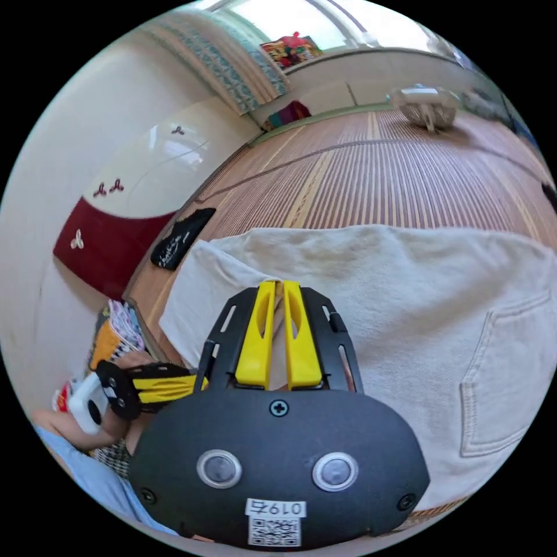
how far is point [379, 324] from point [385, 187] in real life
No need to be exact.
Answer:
29 cm.
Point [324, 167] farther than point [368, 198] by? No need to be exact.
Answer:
14 cm.
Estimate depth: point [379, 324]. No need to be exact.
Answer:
16 cm.
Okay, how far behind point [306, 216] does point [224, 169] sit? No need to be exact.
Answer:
92 cm.
